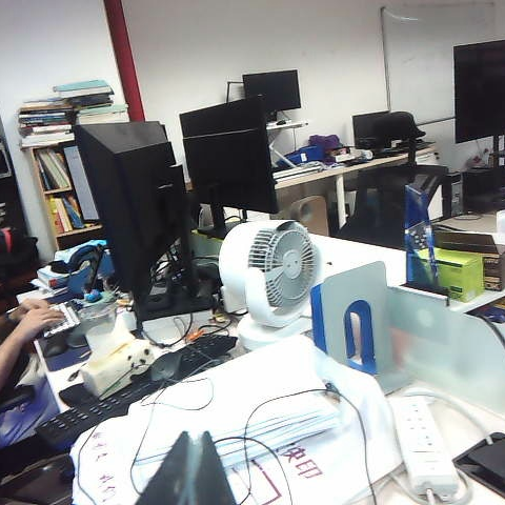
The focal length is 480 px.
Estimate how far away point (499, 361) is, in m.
0.755
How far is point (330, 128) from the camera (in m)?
4.525
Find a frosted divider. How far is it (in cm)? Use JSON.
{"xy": [448, 349], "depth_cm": 83.8}
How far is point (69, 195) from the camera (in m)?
2.859
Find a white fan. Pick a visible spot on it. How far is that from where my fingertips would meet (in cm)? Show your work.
Where the fingertips would meet: at (193, 437), depth: about 9.6 cm
White fan: at (268, 258), depth: about 101.6 cm
Forward = object depth - fingertip depth = 101.6 - 9.6 = 92.0 cm
Right of the fingertips: about 7.3 cm
Down from the fingertips: about -2.2 cm
Total distance = sqrt(forward^2 + right^2 + down^2) = sqrt(92.0^2 + 7.3^2 + (-2.2)^2) = 92.3 cm
